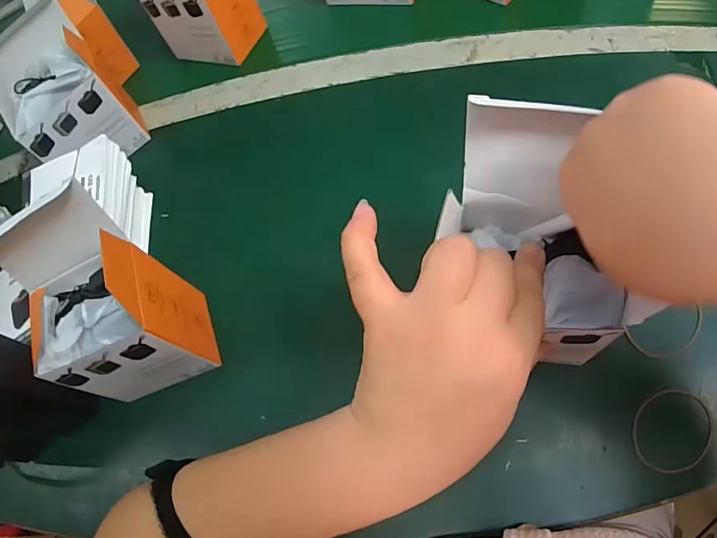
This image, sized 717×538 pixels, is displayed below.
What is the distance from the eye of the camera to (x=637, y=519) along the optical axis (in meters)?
0.431

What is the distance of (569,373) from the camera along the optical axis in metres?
0.357

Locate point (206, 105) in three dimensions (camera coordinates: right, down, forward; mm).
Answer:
(-156, -163, 474)

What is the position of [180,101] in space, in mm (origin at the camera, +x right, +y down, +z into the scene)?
(-190, -172, 484)

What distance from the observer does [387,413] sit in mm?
204

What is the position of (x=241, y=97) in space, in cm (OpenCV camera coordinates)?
(-11.9, -16.7, 46.7)

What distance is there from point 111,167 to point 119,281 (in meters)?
0.168

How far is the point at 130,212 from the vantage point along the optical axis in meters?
0.404

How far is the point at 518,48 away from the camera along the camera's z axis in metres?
0.430

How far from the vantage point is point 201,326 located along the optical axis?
0.363m

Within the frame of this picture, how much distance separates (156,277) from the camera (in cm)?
31.7

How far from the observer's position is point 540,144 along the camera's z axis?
9.05 inches

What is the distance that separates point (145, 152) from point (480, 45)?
13.75 inches

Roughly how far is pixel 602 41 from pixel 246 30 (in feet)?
1.195

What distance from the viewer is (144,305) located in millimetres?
284
